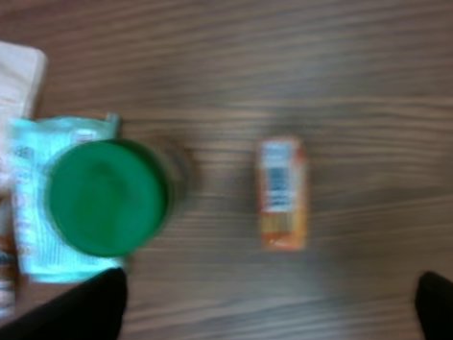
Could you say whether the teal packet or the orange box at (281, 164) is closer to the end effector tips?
The orange box
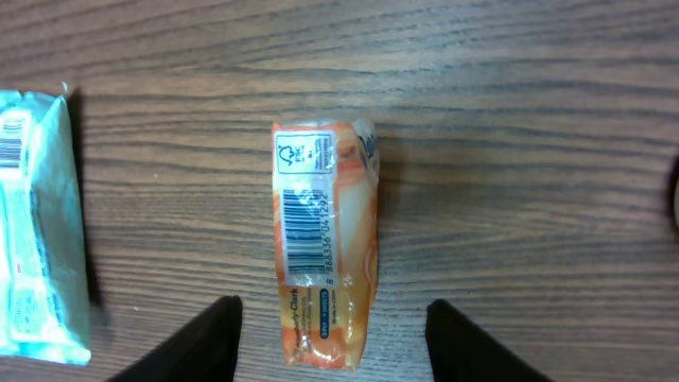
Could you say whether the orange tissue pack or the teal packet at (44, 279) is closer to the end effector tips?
The orange tissue pack
